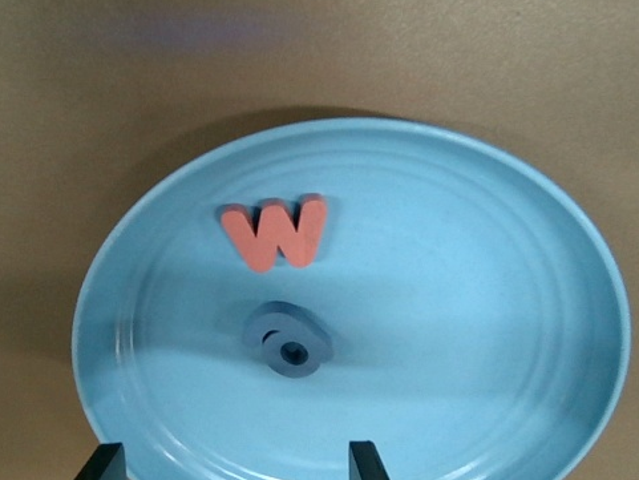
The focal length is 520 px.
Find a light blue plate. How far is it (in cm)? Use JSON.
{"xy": [508, 350], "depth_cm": 20.0}
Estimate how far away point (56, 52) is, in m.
0.161
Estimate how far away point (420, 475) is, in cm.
22.9
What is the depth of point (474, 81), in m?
0.158
